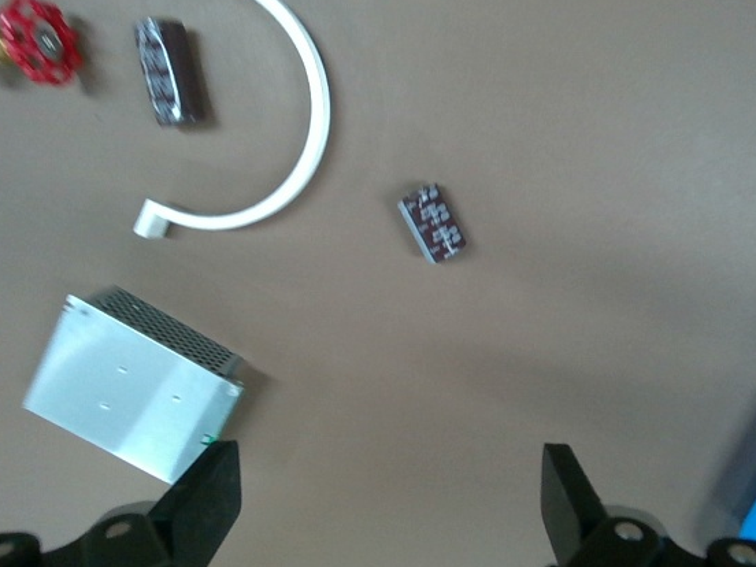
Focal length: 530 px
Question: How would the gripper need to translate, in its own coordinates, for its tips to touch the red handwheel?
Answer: Looks like 222 mm left, 188 mm up and 171 mm forward.

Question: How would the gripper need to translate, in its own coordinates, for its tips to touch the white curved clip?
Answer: Looks like 171 mm left, 82 mm up and 200 mm forward.

